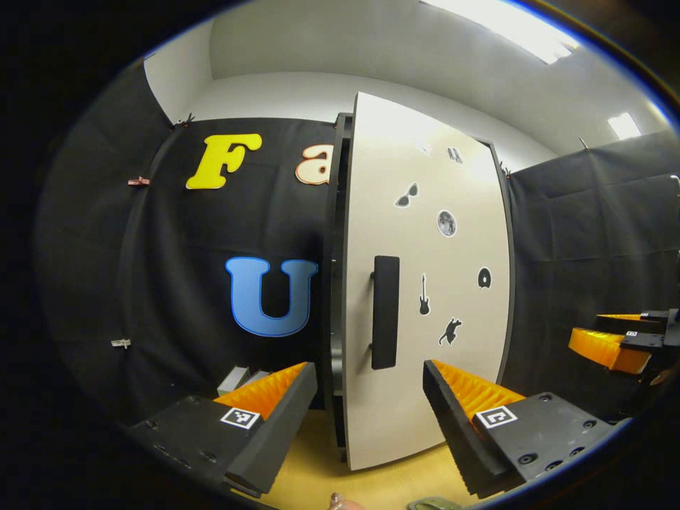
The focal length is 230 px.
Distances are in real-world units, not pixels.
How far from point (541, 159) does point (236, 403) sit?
229.6 cm

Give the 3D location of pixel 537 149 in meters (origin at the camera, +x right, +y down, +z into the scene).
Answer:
(1.649, -1.066, 1.183)

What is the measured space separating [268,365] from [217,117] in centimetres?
123.6

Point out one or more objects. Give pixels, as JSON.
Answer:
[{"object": "tall black handle", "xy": [384, 312]}]

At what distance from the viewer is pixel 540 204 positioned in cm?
77.3

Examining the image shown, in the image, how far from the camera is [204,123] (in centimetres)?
75.1

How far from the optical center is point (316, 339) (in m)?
0.775

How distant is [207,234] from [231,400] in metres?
0.796

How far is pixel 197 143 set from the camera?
0.737 meters

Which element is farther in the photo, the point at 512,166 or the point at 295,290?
the point at 512,166

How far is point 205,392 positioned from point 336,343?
0.765m

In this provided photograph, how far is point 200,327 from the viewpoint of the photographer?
0.678m

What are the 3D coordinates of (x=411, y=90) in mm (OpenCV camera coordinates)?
(415, -1221, 1042)

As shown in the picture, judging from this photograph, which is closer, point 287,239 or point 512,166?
point 287,239

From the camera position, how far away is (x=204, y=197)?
736 millimetres

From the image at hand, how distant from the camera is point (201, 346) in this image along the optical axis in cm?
66.7

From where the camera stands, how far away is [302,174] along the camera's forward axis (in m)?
0.839
